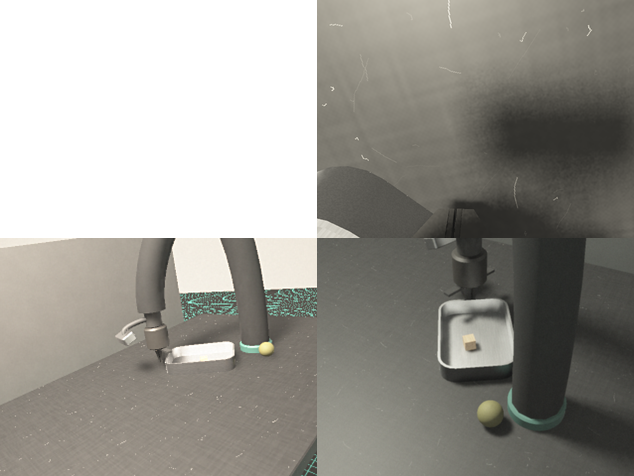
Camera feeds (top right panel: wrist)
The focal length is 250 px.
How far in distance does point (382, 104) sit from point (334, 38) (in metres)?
0.033

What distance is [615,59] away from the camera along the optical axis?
103 millimetres

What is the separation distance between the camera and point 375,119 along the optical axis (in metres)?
0.116

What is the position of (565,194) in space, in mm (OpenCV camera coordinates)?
(46, 39, 128)

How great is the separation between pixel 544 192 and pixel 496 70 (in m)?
0.068

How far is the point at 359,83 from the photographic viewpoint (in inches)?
4.33

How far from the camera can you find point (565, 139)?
0.382 feet

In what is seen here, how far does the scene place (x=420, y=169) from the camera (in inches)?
4.92

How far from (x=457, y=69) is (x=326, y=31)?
5.6 cm

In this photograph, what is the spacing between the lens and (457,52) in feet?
0.341

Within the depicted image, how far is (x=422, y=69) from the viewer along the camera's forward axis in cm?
10.7

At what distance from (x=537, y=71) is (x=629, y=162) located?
0.064 m

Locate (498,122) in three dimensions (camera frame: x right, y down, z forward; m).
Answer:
(0.011, 0.001, 0.115)

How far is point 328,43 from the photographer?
104 millimetres

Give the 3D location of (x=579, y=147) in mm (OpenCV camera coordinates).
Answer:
(49, 13, 118)

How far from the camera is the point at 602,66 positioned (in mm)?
104

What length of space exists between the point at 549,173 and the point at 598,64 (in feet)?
0.182
